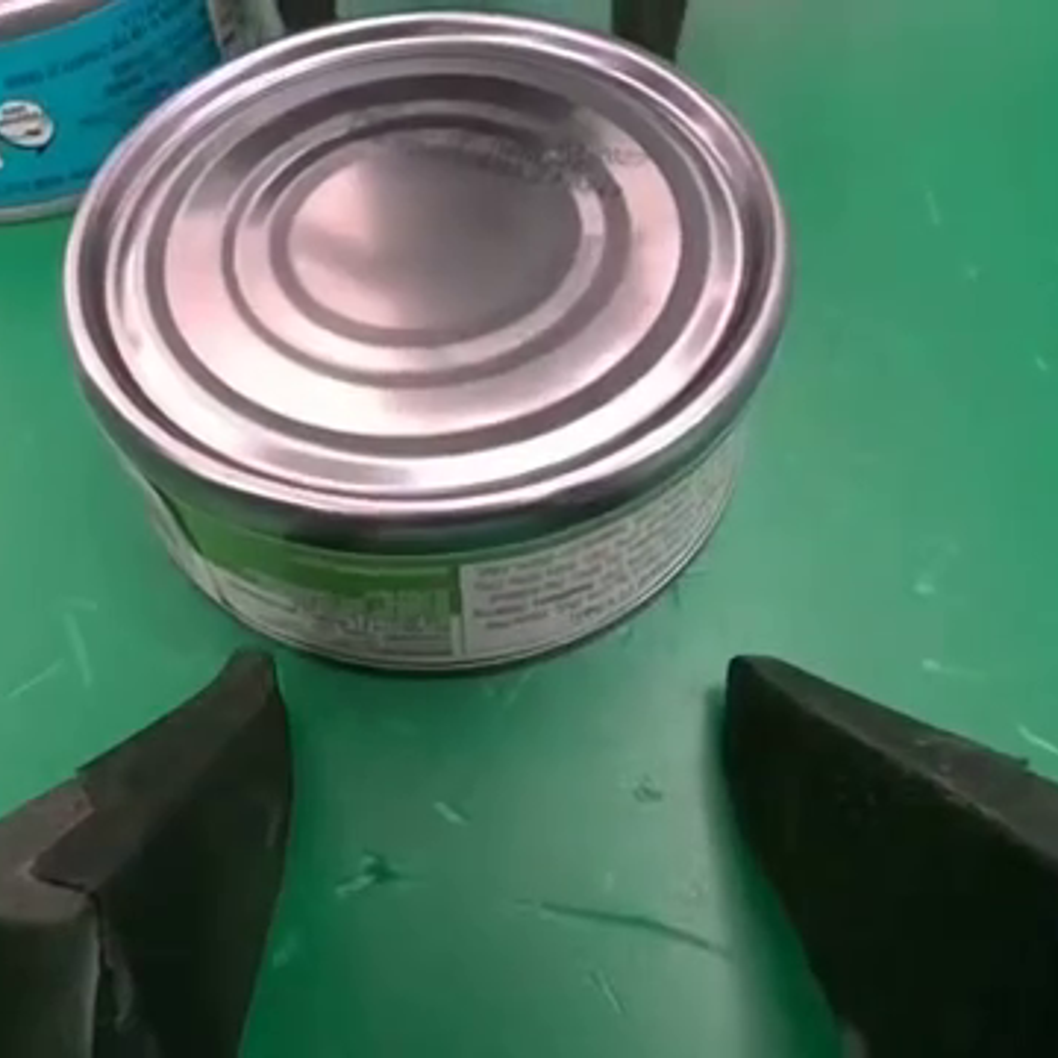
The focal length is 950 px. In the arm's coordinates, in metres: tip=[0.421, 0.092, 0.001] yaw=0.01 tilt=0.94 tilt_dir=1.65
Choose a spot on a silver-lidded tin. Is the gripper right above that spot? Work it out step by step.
Silver-lidded tin: pixel (430, 245)
Spot straight below the gripper: (532, 695)
Gap right in the picture ≈ -0.008 m
Gap up in the picture ≈ 0.031 m
Picture right, in the arm's axes = (cos(yaw), sin(yaw)) = (cos(0.01), sin(0.01)) = (1.000, 0.010)
Picture up, in the arm's axes = (-sin(yaw), cos(yaw)) = (-0.010, 1.000)
Move = gap right × picture right + gap up × picture up = -0.008 × (1.000, 0.010) + 0.031 × (-0.010, 1.000) = (-0.008, 0.031) m
Goal = tip + move = (0.421, 0.092) + (-0.008, 0.031) = (0.413, 0.123) m
Length of the move = √((-0.008)² + 0.031²) = 0.032 m
Lined up (within 0.02 m)? 0.032 ≥ 0.02, so no
